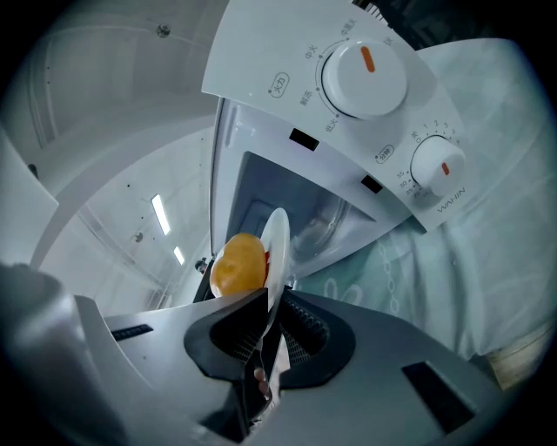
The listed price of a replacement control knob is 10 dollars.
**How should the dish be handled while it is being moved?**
It should be kept level and moved slowly so that nothing slides off it.

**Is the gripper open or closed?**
The gripper is closed on the edge of a plate.

**What's the camera depth reading for the spot @ column 236, row 264? Reply in plain English.**
The camera is 4.7 inches from the spot @ column 236, row 264.

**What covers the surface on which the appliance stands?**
A pale green cloth.

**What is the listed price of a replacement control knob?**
The listed price of a replacement control knob is 10 dollars.

